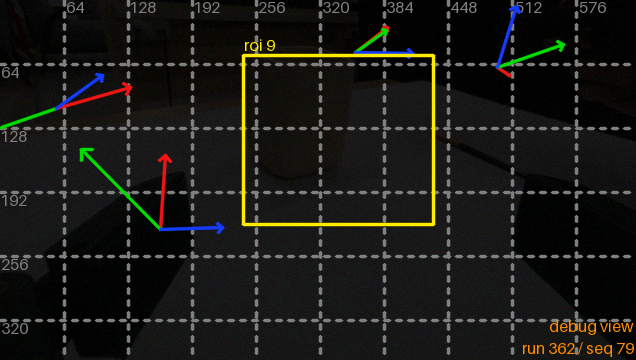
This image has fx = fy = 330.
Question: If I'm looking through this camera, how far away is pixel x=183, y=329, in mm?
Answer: 178

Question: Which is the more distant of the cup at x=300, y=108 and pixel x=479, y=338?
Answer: cup at x=300, y=108

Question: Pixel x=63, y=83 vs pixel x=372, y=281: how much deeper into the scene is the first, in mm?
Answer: 2527

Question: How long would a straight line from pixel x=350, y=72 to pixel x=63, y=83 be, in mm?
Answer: 3370

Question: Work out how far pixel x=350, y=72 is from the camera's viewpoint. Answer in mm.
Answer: 295

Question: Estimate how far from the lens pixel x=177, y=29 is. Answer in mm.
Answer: 1446

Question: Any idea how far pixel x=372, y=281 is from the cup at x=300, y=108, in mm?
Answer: 153

